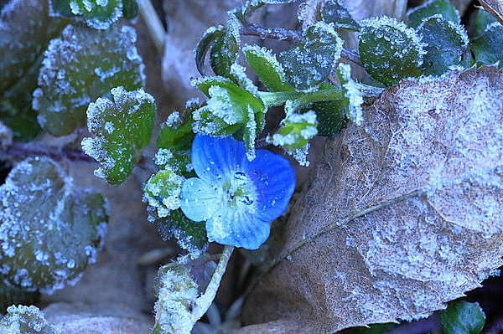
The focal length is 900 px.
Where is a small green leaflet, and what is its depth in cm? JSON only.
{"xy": [84, 74], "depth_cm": 8.4}
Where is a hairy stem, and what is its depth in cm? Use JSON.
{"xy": [292, 38], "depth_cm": 7.6}
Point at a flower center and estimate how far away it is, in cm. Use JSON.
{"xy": [239, 191], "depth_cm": 7.5}
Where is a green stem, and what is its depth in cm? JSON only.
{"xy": [300, 96], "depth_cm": 7.1}
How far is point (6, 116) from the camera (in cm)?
9.3
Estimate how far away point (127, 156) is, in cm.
7.7
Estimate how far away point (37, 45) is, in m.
0.091
